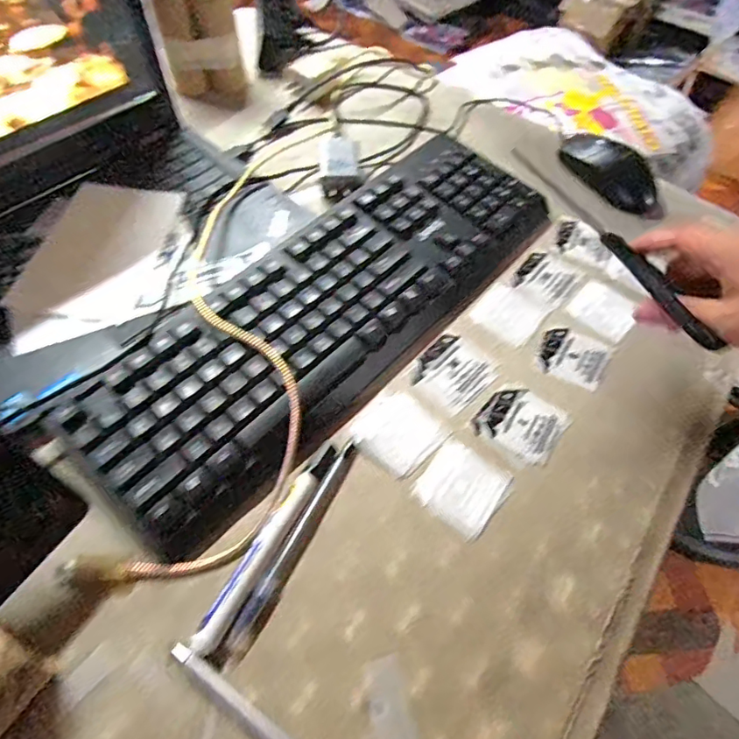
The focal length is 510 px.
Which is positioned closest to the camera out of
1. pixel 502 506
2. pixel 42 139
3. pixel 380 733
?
pixel 380 733

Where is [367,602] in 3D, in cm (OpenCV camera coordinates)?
(-0.1, 13.9, 30.6)

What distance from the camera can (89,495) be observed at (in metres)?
0.304

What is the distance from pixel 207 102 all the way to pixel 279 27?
15.0cm

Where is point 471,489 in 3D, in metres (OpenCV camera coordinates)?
(0.069, 0.081, 0.346)

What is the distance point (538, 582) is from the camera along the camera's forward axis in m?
0.313

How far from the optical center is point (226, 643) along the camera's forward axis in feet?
0.928

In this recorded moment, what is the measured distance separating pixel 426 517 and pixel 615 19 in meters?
2.416

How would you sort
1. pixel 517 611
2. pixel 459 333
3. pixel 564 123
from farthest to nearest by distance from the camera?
1. pixel 564 123
2. pixel 459 333
3. pixel 517 611

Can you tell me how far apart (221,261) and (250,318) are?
8.8cm

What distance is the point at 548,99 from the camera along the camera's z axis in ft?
2.530

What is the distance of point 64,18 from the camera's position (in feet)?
1.397

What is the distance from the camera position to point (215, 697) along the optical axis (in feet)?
0.897

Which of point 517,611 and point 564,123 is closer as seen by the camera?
point 517,611

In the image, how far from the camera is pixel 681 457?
370 mm

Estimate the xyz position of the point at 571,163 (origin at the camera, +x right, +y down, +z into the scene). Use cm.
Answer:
(21.0, -21.5, 53.1)

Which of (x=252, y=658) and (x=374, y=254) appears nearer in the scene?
(x=252, y=658)

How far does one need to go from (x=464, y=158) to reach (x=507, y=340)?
198mm

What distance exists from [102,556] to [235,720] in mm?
123

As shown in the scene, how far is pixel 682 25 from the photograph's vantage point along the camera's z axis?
82.60 inches

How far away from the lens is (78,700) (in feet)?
0.885

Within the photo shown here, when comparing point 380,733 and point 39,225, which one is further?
point 39,225

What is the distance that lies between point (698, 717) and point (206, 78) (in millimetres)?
1275
